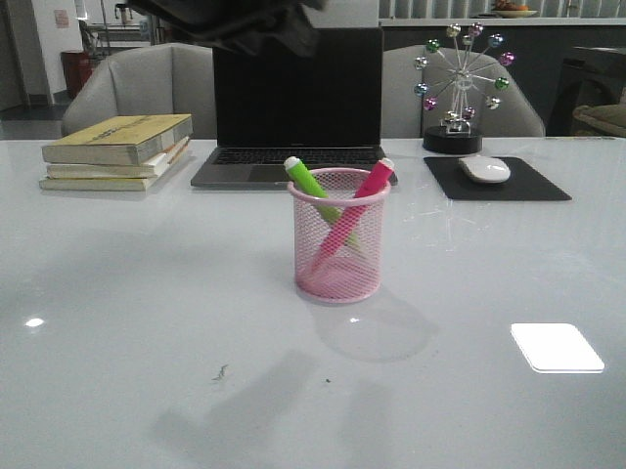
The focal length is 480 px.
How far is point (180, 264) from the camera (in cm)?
49.9
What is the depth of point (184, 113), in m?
1.244
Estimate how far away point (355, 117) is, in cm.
87.1
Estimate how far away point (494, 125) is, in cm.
105.5
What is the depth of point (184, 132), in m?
0.830
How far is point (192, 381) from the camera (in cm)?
34.1
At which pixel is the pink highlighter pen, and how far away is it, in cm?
(370, 185), 41.4 cm
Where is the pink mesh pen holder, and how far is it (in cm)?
(339, 244), 40.1 cm
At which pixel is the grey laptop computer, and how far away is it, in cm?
(314, 98), 86.6 cm
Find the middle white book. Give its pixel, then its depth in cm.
(62, 171), 69.7 cm
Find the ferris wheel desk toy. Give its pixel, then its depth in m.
(457, 63), 1.123 m
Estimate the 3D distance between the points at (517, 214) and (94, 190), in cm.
58.6
